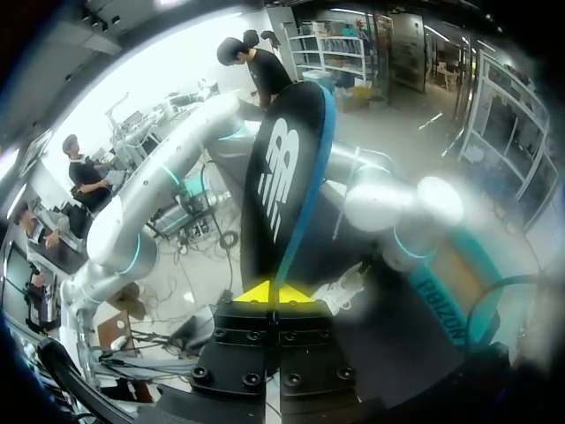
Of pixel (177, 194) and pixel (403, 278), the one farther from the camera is pixel (177, 194).
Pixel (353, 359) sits 0.45 metres from the camera.
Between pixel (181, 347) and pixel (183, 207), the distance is 1.42 metres.
